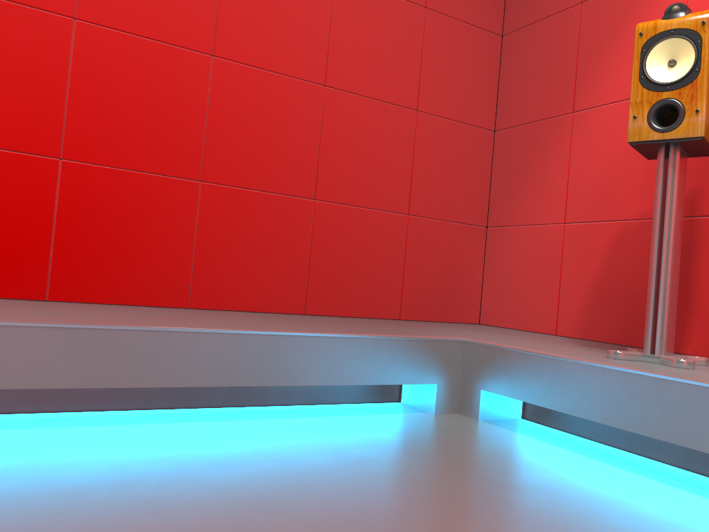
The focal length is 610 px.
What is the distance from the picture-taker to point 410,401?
6.97 ft

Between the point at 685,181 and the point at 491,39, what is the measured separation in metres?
1.61

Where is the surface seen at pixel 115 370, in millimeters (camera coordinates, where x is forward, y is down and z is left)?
(1501, 255, 585)

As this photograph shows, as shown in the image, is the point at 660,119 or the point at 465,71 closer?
the point at 660,119

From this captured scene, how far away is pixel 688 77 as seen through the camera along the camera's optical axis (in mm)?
1736

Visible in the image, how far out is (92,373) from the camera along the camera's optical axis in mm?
1475

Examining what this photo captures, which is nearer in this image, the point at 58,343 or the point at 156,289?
the point at 58,343

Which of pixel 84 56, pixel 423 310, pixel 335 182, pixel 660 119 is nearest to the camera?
pixel 660 119

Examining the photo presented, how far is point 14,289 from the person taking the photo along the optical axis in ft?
6.85

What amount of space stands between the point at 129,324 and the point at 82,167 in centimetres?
88

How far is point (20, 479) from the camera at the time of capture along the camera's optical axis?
1.11m

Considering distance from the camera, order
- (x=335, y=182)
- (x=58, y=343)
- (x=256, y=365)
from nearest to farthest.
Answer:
1. (x=58, y=343)
2. (x=256, y=365)
3. (x=335, y=182)

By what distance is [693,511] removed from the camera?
126 cm

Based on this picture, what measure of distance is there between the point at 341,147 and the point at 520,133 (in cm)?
93

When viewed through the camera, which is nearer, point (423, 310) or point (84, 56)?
point (84, 56)

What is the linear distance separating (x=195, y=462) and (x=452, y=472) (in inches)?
22.3

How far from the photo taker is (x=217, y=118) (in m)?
2.43

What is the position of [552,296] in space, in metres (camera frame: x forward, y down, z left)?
(2.76, 0.14, -0.89)

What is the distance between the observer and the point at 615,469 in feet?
5.01

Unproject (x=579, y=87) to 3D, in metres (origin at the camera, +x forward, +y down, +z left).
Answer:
(2.73, -0.79, -1.00)

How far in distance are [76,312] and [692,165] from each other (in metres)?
2.17

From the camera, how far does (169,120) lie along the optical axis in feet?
7.69

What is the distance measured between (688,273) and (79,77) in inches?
90.5
